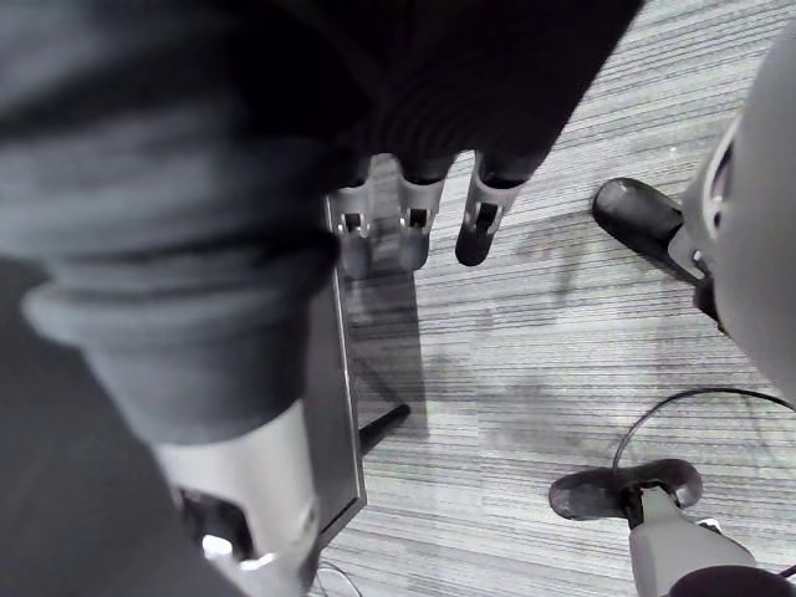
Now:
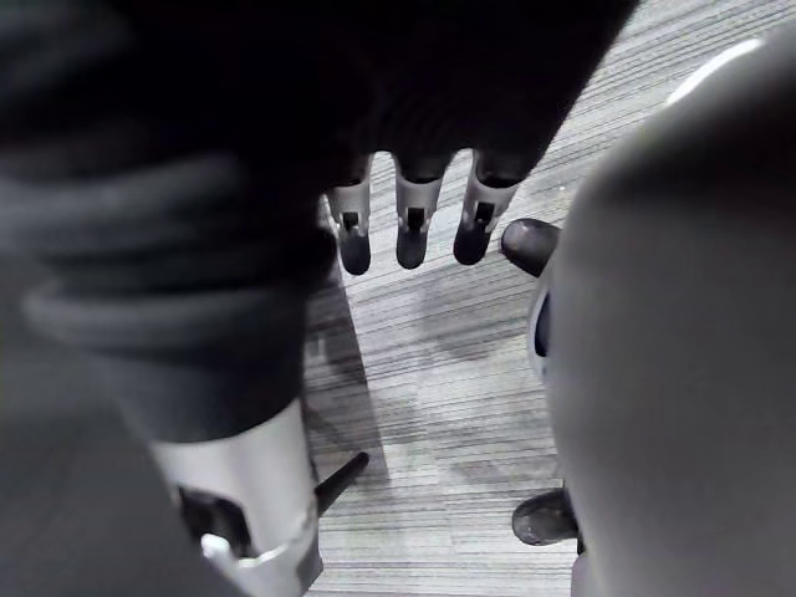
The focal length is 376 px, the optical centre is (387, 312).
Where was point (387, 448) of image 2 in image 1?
[430, 404]
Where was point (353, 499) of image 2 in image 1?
[388, 448]
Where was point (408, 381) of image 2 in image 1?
[462, 340]
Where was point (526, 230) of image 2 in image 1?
[625, 190]
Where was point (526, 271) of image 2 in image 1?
[614, 238]
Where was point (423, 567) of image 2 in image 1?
[449, 522]
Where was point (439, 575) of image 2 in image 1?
[464, 531]
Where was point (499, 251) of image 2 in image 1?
[586, 214]
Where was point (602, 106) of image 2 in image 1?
[735, 61]
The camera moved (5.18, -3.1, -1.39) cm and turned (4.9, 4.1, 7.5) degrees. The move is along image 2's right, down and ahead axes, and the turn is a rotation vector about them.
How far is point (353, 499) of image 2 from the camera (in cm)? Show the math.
Match in image 1: (388, 448)
Lens distortion: small
With the camera's turn undone = (388, 448) rotated by (-4.9, -4.1, -7.5) degrees = (381, 486)
Disparity in x = 381 − 353 = 28 px
Pixels from centre = 381 − 387 = -6 px
Depth = (focal length × move right − pixels from centre × move ahead) / disparity = (376 × 5.18 − (-6) × (-1.39)) / 28 = (1947.68 − 8.34) / 28 = 1939.34 / 28 = 69.3 cm
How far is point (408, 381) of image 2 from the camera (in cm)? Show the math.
Match in image 1: (462, 340)
Lens distortion: small
With the camera's turn undone = (462, 340) rotated by (-4.9, -4.1, -7.5) degrees = (440, 364)
Disparity in x = 440 − 408 = 32 px
Pixels from centre = 440 − 387 = 53 px
Depth = (focal length × move right − pixels from centre × move ahead) / disparity = (376 × 5.18 − 53 × (-1.39)) / 32 = (1947.68 − (-73.67)) / 32 = 2021.35 / 32 = 63.2 cm
